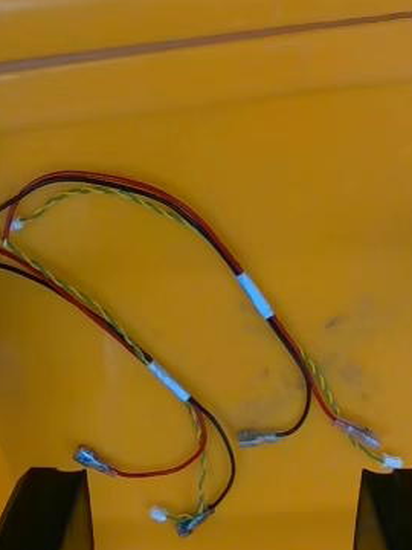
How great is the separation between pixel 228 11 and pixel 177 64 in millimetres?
17

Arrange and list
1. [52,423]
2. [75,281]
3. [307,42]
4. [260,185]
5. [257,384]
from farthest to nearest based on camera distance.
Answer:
[52,423] → [257,384] → [75,281] → [260,185] → [307,42]

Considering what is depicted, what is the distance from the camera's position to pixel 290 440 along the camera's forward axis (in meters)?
0.286

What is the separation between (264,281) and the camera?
24.1cm

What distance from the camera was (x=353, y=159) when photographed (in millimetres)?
211

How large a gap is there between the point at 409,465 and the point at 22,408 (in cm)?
18.0

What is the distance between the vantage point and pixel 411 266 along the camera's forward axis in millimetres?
234

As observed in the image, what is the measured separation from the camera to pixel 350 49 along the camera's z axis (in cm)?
13.1

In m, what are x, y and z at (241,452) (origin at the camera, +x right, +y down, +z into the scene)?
(0.017, 0.081, 0.291)

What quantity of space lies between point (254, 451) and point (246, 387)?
0.039 m

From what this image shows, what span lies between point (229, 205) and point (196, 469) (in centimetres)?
13.9

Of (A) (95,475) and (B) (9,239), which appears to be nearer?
(B) (9,239)

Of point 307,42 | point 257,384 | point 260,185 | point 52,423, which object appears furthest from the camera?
point 52,423

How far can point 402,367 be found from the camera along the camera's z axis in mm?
260

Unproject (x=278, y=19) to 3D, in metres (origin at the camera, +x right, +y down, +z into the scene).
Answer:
(0.016, -0.057, 0.128)

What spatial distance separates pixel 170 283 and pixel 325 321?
0.065 metres

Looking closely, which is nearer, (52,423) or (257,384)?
(257,384)

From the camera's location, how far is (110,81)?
0.138 metres

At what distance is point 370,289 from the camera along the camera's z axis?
240 millimetres

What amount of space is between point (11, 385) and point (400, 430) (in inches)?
6.89

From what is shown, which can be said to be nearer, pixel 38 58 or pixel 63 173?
pixel 38 58

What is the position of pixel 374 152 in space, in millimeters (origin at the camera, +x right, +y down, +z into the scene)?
(60, -44, 209)

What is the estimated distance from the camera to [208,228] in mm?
227
